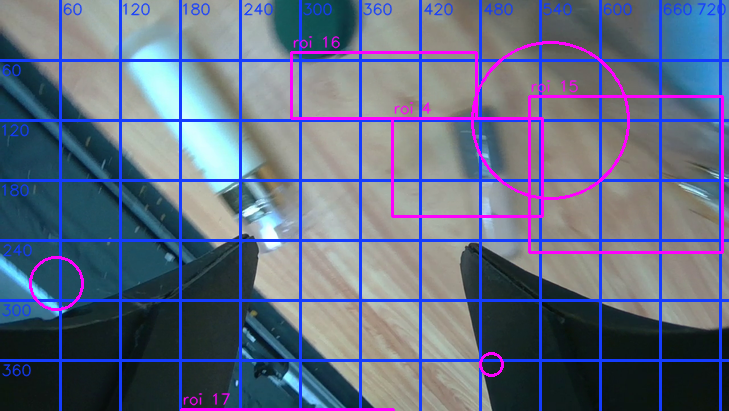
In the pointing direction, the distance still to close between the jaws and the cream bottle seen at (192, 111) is 12.3 centimetres.
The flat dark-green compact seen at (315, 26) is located 16.9 centimetres from the end effector's fingertips.
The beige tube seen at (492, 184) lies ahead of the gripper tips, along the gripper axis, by 9.5 centimetres.
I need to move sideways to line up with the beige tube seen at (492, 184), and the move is 9.5 centimetres right.
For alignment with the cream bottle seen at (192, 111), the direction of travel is left.
